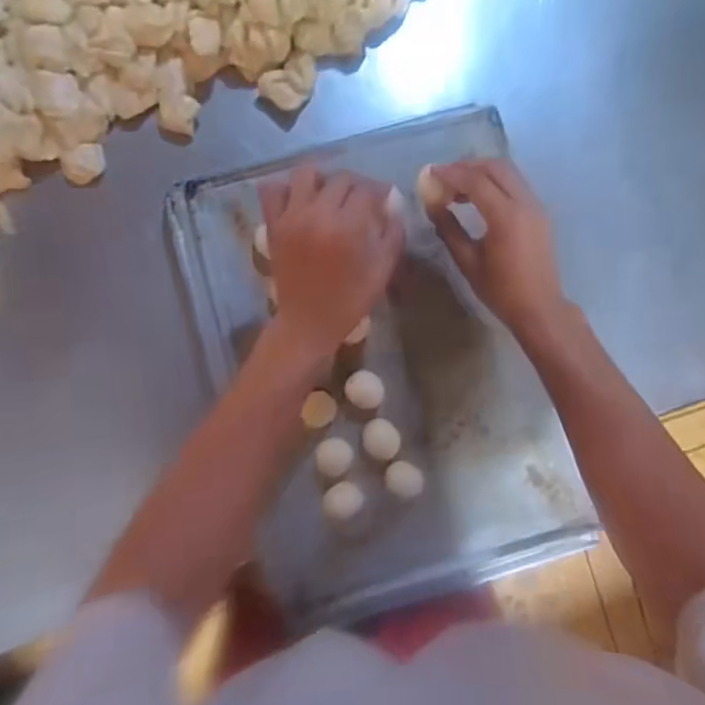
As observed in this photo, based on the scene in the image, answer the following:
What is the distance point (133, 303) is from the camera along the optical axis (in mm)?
664

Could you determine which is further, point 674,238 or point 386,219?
point 674,238

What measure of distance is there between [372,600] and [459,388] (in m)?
0.236

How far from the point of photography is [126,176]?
2.008ft

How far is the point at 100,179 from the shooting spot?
60.7 cm

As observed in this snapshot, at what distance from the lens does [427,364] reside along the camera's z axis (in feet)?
1.953

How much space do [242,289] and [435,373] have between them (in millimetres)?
215

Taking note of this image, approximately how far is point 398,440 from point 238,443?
0.193 meters

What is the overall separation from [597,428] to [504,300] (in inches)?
4.92

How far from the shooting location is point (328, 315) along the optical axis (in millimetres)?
441

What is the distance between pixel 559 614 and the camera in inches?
56.34

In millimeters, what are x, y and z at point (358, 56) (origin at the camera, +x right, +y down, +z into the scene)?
(6, -313, 607)

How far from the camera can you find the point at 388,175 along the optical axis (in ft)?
1.843

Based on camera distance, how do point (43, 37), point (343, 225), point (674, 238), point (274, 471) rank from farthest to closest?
point (674, 238)
point (43, 37)
point (274, 471)
point (343, 225)

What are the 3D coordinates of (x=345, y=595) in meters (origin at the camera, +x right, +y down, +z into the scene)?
(-0.007, 0.249, 0.589)

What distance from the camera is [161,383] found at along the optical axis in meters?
0.695

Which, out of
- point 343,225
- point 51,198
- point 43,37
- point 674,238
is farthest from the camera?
point 674,238

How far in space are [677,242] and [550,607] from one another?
1.080 m

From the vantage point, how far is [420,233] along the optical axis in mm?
568

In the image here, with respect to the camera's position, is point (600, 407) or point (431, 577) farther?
point (431, 577)

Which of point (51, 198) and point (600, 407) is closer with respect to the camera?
point (600, 407)

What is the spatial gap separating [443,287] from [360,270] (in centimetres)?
17.4

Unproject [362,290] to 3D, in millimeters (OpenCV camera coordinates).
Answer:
(7, -47, 438)
